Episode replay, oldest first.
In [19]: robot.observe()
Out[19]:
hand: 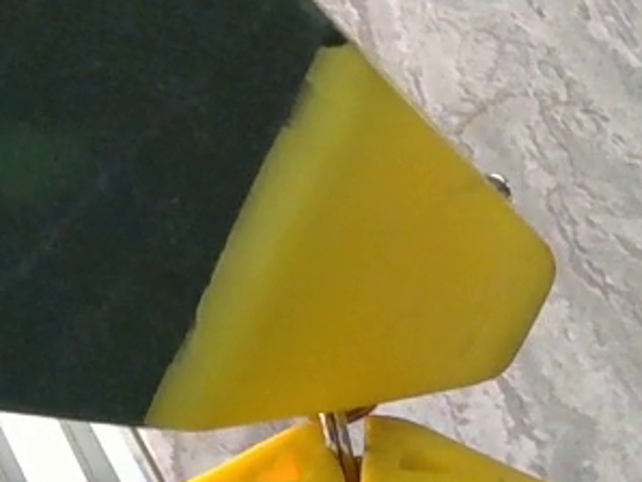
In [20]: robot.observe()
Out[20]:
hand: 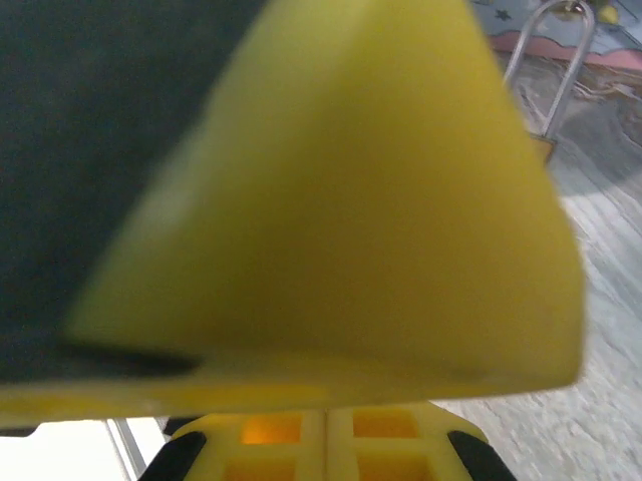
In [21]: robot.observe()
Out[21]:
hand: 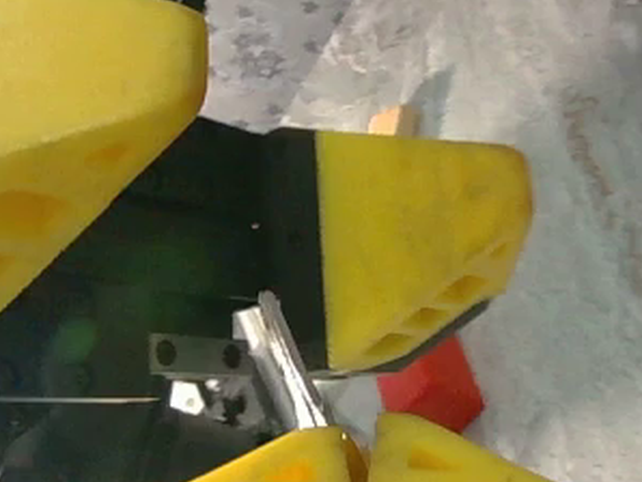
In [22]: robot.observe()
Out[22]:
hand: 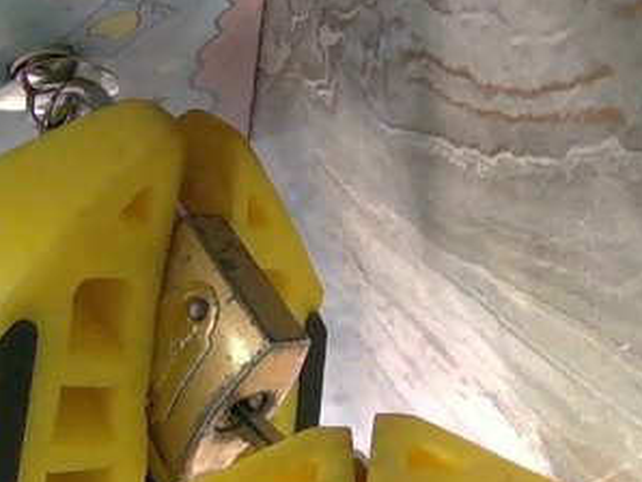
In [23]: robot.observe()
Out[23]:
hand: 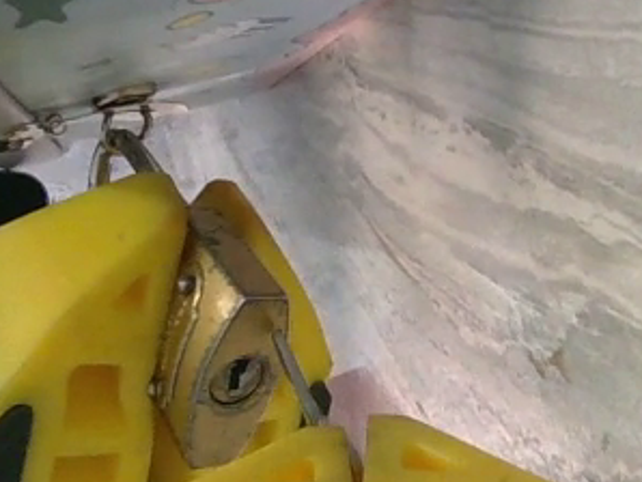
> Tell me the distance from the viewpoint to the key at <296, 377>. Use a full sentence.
The distance from the camera to the key at <296, 377> is 133mm.
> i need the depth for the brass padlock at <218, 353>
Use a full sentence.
Seen from the camera, the brass padlock at <218, 353> lies at a depth of 121mm.
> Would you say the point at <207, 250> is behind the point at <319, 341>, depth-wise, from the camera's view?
no
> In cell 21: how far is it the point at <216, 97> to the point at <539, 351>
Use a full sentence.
The distance from the point at <216, 97> to the point at <539, 351> is 433mm.
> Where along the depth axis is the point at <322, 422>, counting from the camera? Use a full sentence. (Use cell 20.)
The depth of the point at <322, 422> is 66mm.
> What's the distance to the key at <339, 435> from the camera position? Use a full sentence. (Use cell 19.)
The camera is separated from the key at <339, 435> by 89mm.
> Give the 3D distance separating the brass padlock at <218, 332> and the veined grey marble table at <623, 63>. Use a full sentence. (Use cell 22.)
A straight line from the brass padlock at <218, 332> to the veined grey marble table at <623, 63> would be 71mm long.
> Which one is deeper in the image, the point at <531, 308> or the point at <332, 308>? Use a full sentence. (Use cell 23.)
Measured from the camera, the farther of the point at <332, 308> and the point at <531, 308> is the point at <332, 308>.
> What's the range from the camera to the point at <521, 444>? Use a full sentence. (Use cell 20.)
The range from the camera to the point at <521, 444> is 147mm.
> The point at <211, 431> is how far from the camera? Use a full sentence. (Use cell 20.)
Seen from the camera, the point at <211, 431> lies at a depth of 64mm.
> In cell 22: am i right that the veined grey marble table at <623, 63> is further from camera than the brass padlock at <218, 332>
no
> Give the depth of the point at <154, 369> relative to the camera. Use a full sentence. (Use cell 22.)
The camera sees the point at <154, 369> at a depth of 122mm.
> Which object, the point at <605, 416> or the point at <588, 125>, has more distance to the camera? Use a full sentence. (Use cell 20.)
Looking at the point at <605, 416> and the point at <588, 125>, the one further back is the point at <588, 125>.
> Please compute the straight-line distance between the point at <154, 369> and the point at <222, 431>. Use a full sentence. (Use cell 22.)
The distance separating the point at <154, 369> and the point at <222, 431> is roughly 13mm.
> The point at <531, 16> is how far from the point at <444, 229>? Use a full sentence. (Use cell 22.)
As the crow flies, the point at <444, 229> to the point at <531, 16> is 43mm.
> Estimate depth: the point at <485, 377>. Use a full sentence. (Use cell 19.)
The distance between the camera and the point at <485, 377> comes out to 89mm.
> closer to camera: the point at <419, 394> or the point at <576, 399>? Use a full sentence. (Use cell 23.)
For the point at <419, 394> versus the point at <576, 399>, closer to the camera is the point at <576, 399>.
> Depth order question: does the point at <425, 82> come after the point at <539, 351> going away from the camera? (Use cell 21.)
yes
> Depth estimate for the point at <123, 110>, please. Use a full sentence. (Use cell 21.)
The point at <123, 110> has a depth from the camera of 99mm.
